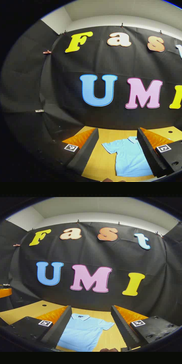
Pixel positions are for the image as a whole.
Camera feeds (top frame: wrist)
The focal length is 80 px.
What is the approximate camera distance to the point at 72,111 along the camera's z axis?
0.840 meters

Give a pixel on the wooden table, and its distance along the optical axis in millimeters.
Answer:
(111, 135), 692 millimeters

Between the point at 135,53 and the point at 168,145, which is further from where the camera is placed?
the point at 135,53

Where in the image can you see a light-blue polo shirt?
(129,159)

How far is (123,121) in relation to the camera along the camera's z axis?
0.726 m

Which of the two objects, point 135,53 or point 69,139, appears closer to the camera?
point 69,139

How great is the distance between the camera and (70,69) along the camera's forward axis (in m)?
0.768

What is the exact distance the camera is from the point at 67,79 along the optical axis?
788mm

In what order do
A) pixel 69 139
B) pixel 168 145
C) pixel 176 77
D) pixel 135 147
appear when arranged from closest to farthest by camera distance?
pixel 168 145 → pixel 69 139 → pixel 135 147 → pixel 176 77

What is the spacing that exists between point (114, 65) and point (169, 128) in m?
1.051

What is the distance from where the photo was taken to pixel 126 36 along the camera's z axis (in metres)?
0.623

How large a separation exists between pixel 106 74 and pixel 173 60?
76.1cm

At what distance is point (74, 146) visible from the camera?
0.257 feet

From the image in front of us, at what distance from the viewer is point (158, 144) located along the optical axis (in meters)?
0.052

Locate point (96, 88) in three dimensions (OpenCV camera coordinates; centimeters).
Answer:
(5.1, -2.4, 72.0)

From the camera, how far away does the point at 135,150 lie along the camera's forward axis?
0.385 metres

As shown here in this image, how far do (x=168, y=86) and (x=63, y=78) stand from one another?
1.049 m

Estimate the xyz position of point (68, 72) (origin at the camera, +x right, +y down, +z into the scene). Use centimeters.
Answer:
(-23.7, -20.4, 77.7)

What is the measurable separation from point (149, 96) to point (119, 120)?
393 mm
